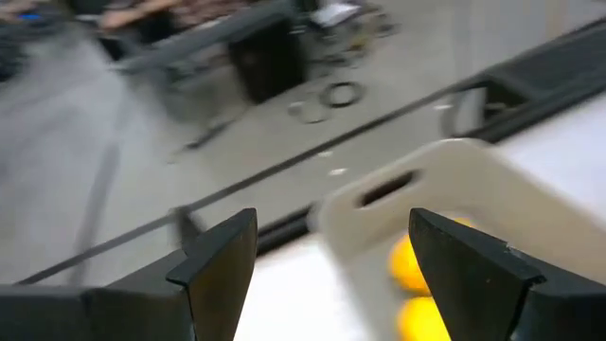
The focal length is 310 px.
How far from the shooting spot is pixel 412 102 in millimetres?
1857

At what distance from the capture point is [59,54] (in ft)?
15.645

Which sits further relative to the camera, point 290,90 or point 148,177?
point 290,90

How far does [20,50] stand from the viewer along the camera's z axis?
4113 mm

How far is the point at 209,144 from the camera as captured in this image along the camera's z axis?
2.196 m

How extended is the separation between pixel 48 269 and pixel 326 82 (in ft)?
7.006

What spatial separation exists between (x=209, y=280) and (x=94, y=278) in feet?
6.395

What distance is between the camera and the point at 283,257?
0.307 meters

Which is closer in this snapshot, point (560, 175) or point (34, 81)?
point (560, 175)

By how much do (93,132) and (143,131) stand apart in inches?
28.43

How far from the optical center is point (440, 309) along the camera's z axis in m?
0.088

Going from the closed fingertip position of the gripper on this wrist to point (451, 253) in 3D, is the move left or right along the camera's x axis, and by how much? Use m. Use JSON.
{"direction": "right", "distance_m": 0.029}

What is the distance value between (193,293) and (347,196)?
0.625ft

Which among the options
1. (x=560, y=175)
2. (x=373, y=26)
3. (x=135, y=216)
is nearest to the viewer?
(x=560, y=175)

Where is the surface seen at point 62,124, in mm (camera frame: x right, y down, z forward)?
(-2645, -536, 3311)

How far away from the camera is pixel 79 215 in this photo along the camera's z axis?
2.043m

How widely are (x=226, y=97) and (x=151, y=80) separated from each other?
606 mm

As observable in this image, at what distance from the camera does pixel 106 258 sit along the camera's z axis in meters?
1.674

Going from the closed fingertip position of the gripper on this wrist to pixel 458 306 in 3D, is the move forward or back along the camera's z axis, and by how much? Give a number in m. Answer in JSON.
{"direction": "back", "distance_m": 0.031}

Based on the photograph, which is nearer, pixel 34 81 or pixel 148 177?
pixel 148 177

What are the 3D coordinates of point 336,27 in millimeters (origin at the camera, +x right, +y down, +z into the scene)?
(298, -1400, 2938)

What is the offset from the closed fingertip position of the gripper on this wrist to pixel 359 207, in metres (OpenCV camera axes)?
(0.034, 0.009, 0.143)

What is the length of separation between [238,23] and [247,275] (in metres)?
2.502

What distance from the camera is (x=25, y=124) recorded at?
11.765 feet

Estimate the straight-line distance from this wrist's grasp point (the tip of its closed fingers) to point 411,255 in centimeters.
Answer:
14.2

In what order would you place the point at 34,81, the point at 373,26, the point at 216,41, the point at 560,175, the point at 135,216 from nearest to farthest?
the point at 560,175
the point at 135,216
the point at 216,41
the point at 373,26
the point at 34,81

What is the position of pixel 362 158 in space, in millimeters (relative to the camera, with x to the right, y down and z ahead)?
(301, -80, 1637)
